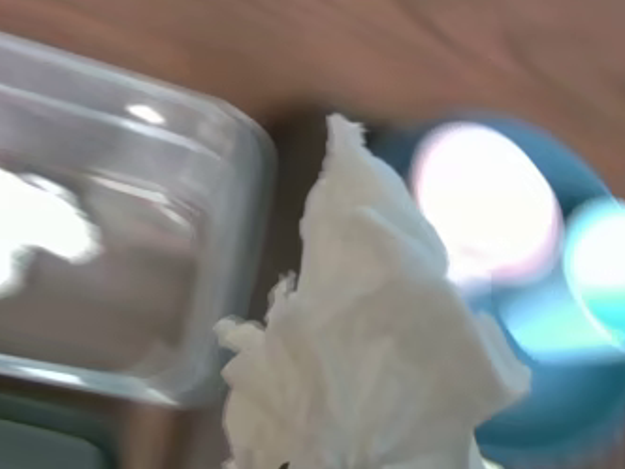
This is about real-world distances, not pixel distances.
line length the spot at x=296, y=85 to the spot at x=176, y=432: 23cm
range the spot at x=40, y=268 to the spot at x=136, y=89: 12cm
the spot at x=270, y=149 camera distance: 39cm
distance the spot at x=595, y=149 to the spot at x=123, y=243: 35cm
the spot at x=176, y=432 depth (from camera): 31cm
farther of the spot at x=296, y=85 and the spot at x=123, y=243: The spot at x=296, y=85
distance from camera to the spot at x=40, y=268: 32cm
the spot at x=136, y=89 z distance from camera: 27cm
